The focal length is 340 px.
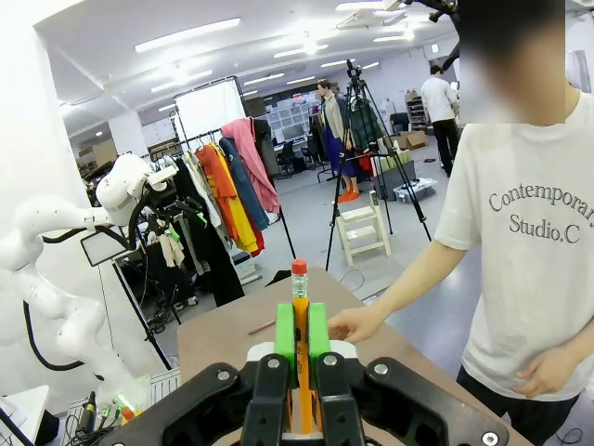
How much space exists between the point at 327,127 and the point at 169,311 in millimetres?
3190

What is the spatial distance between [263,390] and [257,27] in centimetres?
438.6

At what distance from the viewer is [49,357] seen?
1512mm

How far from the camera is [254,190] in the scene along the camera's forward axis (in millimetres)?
2192

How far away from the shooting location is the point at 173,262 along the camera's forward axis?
2.155 metres

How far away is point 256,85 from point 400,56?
3090mm

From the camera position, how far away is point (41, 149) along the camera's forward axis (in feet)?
4.846

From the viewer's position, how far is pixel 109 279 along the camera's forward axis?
1760mm

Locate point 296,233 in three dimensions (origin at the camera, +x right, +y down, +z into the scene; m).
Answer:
(-0.017, 0.001, 4.204)

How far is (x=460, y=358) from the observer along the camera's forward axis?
1758 mm

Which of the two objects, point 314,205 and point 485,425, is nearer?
point 485,425

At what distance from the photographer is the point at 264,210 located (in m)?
2.355

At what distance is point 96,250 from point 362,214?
2.382 meters

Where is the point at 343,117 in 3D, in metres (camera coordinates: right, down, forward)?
(0.618, -1.558, 4.333)

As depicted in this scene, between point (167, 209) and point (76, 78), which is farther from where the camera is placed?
point (76, 78)

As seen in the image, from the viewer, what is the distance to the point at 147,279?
3.154m

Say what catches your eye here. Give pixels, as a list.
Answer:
- orange-yellow pencil (299, 325)

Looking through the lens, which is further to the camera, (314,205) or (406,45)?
(406,45)
